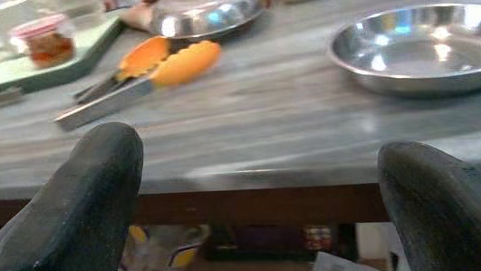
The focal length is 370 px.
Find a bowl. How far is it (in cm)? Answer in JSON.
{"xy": [206, 9], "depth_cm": 50.7}
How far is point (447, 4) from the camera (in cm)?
36.0
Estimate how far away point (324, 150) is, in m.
0.270
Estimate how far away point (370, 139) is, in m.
0.269
